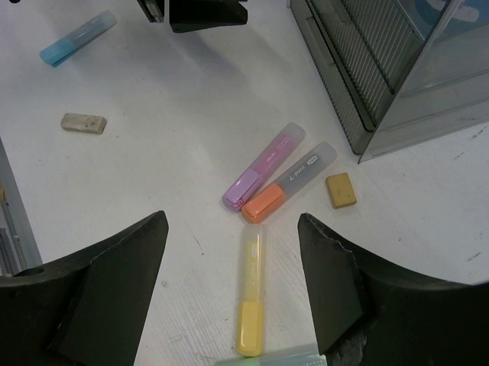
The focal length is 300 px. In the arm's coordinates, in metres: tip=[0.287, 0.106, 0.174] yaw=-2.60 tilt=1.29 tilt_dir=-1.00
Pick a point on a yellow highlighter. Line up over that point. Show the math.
Yellow highlighter: at (252, 293)
Where the gripper would land: (252, 264)
Gap right in the image: about 0.000 m
Gap up in the image: about -0.027 m
Image right, in the arm's axes = (cos(yaw), sin(yaw)) = (cos(-2.60), sin(-2.60)) = (-0.857, -0.516)
Image up, in the arm's axes = (-sin(yaw), cos(yaw)) = (0.516, -0.857)
Move = gap right * image right + gap up * image up = 0.000 * (-0.857, -0.516) + (-0.027) * (0.516, -0.857) = (-0.014, 0.023) m
Target = tip + move = (0.287, 0.106) + (-0.014, 0.023) = (0.273, 0.129) m
Length of the move = sqrt((-0.014)^2 + 0.023^2) = 0.027 m
Already lined up (within 0.02 m)? 0.027 >= 0.02, so no
